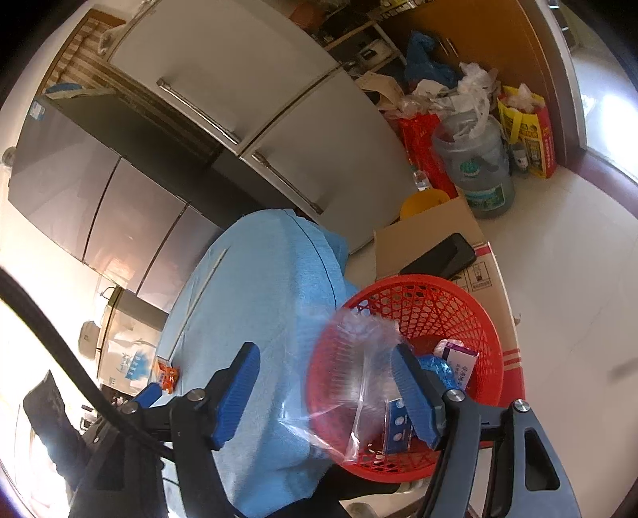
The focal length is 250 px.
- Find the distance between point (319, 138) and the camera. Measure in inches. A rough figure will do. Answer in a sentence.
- From where the picture was taken, point (319, 138) is about 30 in away.
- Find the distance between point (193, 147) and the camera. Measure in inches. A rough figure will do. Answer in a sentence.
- From where the picture was taken, point (193, 147) is about 46 in away.
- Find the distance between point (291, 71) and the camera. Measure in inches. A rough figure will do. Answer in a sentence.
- From where the picture was taken, point (291, 71) is about 23 in away.
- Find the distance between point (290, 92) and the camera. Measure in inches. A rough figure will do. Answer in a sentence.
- From where the picture was taken, point (290, 92) is about 25 in away.
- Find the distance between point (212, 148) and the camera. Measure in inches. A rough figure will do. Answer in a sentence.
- From where the picture was taken, point (212, 148) is about 48 in away.
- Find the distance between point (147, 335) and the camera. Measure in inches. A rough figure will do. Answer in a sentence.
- From where the picture was taken, point (147, 335) is about 44 in away.
